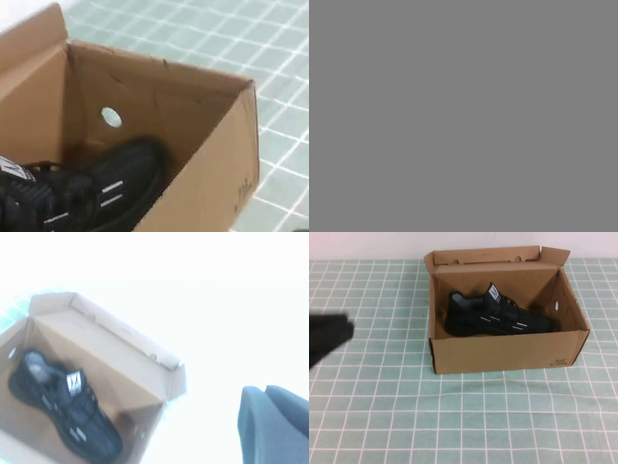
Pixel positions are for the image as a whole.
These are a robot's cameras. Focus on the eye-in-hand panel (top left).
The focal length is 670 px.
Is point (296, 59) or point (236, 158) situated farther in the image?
point (296, 59)

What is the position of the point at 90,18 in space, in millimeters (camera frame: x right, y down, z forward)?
(-93, -142, 983)

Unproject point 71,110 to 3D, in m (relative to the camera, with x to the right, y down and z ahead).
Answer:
(-0.089, -0.006, 0.719)

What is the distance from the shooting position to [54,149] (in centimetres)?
70.9

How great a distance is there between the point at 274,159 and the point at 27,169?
25.5 cm

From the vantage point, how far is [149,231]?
0.491m

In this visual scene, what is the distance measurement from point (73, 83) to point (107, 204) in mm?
161

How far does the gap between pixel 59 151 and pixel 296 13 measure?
37.5 centimetres

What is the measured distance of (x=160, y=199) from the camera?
0.493 m

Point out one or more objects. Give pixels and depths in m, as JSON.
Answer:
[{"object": "shoe", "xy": [48, 216], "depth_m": 0.567}]

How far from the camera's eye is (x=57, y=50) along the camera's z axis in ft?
2.238

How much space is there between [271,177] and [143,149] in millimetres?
127

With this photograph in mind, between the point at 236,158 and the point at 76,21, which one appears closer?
the point at 236,158

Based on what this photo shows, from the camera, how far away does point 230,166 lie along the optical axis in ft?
1.922

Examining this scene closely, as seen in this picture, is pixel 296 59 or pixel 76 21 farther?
pixel 76 21

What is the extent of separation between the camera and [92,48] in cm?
67.5

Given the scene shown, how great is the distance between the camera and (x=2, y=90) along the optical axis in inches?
25.65

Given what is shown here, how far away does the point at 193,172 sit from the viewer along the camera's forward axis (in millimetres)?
528
